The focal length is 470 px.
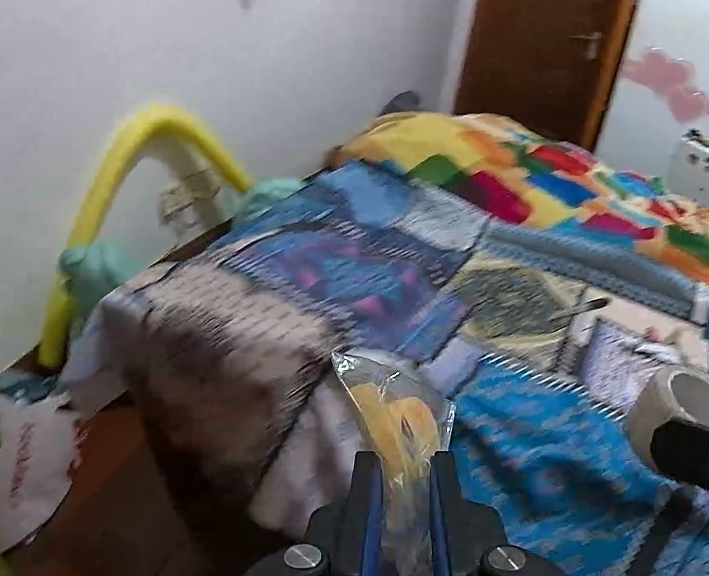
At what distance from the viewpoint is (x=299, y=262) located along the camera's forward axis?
551 mm

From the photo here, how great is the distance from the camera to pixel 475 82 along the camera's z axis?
279.3cm

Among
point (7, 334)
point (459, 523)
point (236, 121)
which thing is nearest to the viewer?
point (459, 523)

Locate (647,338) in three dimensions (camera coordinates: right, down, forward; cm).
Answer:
(39.1, 5.8, 54.2)

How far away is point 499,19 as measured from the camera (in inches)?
99.01

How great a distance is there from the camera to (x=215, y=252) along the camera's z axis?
556 mm

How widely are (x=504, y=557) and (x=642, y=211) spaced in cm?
117.6

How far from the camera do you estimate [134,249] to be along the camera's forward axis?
1.18m

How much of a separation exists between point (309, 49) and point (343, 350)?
4.765 ft

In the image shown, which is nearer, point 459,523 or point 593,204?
point 459,523

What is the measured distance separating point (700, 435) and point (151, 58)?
1236 mm

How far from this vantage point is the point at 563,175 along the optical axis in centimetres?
100.9

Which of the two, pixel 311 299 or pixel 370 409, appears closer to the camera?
pixel 370 409

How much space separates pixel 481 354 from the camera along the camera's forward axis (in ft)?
1.63

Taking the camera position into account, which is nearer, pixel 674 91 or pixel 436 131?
pixel 436 131

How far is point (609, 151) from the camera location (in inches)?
80.30

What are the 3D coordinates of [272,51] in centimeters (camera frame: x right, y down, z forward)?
(-27.9, -77.3, 138.5)

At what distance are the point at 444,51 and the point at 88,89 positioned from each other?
7.826 ft

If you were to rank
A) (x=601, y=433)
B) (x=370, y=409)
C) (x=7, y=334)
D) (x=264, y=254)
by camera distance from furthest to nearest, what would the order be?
(x=7, y=334), (x=264, y=254), (x=601, y=433), (x=370, y=409)

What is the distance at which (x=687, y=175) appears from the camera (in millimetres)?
1611

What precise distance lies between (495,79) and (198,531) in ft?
9.53

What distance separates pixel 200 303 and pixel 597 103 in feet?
7.24

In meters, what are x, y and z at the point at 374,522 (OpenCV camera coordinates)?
(0.003, 0.047, 0.087)
